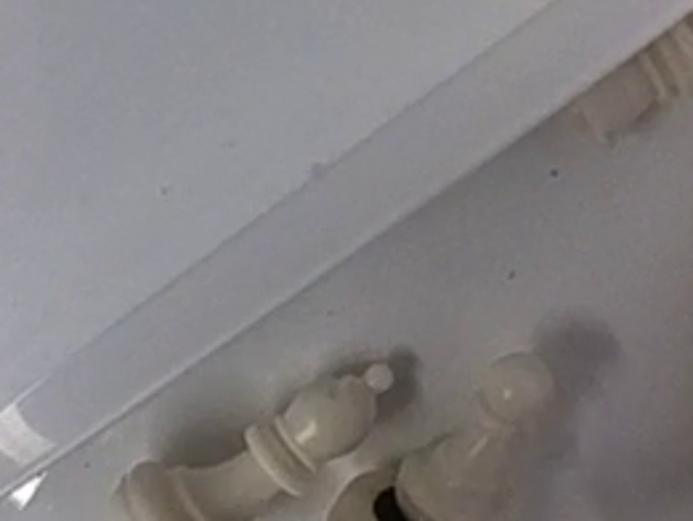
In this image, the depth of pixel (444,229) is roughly 11 cm.
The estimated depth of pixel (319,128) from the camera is 10 cm.
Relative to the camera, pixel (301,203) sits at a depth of 11 cm.
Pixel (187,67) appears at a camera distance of 10 cm.
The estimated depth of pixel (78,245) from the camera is 11 cm.
